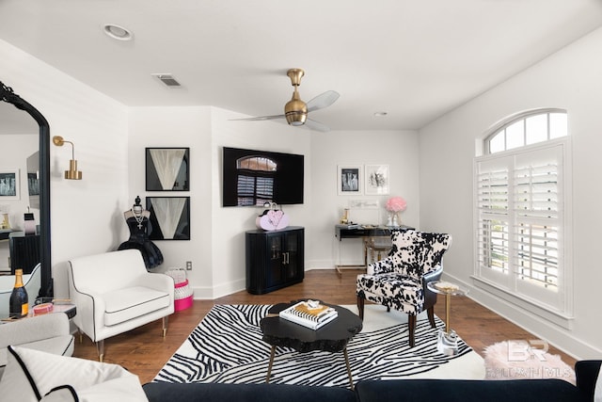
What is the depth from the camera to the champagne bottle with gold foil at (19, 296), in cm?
185.8
